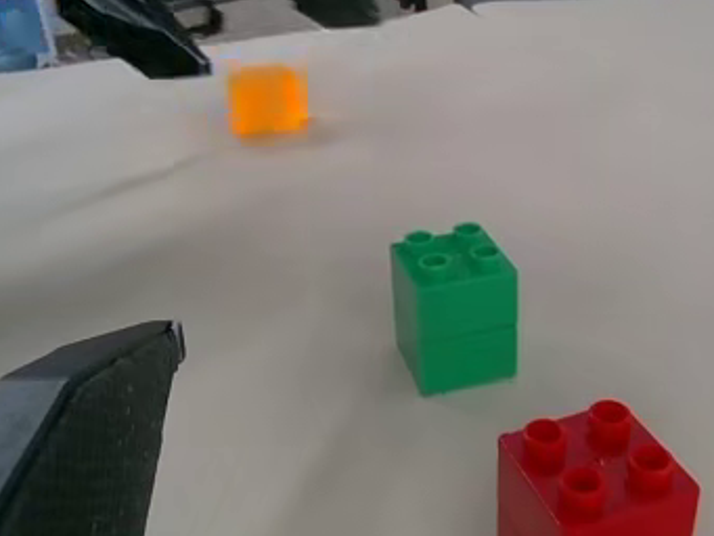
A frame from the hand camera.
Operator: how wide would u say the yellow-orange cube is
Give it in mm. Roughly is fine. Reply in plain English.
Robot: It measures about 43 millimetres.
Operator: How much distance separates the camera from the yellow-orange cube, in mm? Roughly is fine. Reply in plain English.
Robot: The yellow-orange cube sits about 449 millimetres away.
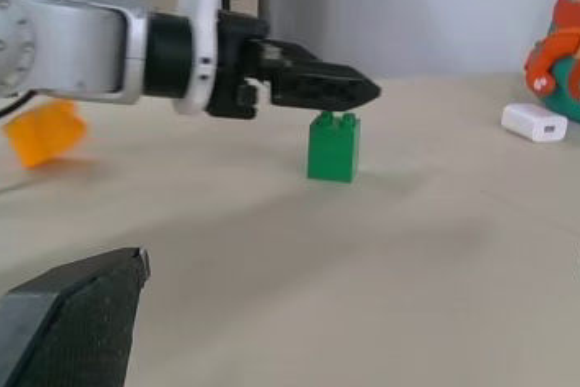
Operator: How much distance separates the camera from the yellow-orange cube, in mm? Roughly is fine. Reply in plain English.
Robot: The yellow-orange cube sits about 422 millimetres away.
